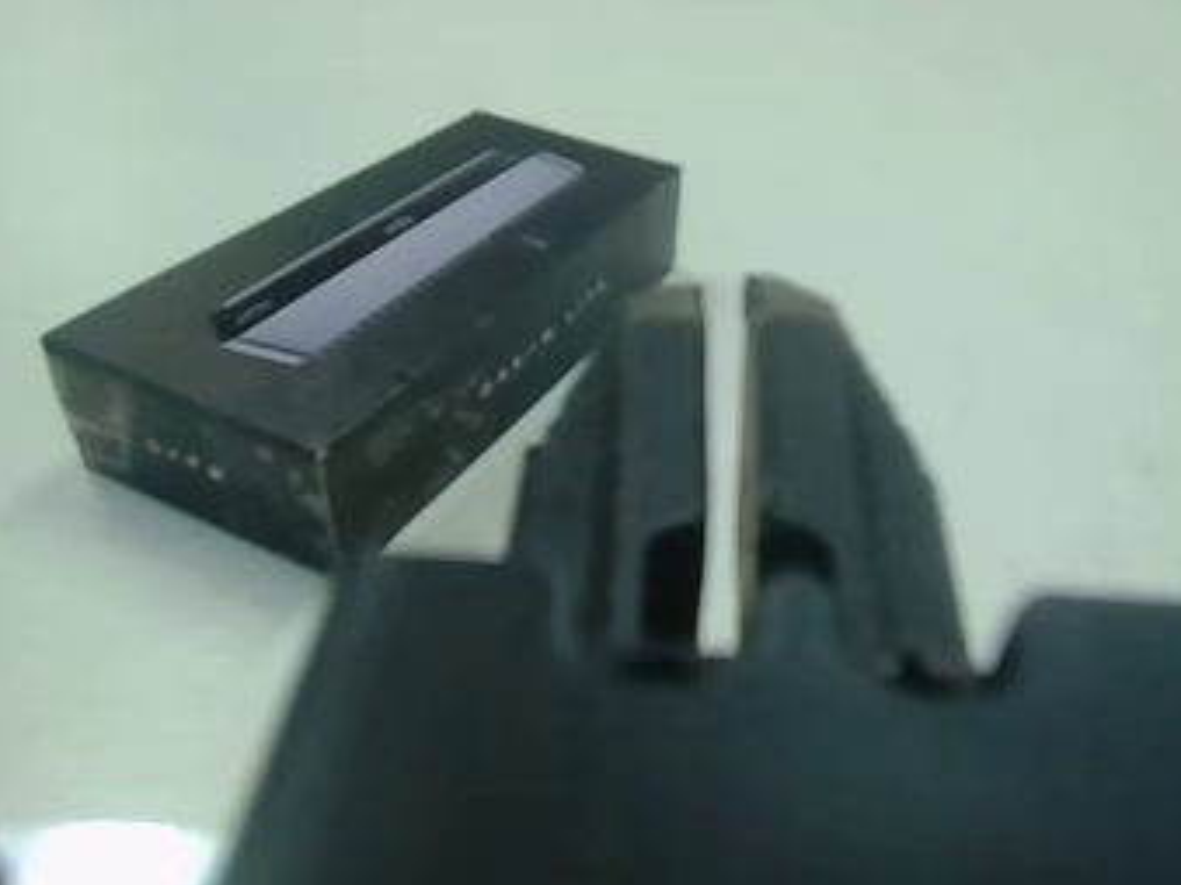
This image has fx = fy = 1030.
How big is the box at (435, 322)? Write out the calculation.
Actual size ~ 12.2 cm
Edge pixels: (127, 482), (678, 198)
Size in pixels = sqrt((678 - 127)**2 + (482 - 198)**2) = 620 px
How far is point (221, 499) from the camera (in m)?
0.158
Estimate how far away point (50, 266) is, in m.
0.220
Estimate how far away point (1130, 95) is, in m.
0.362
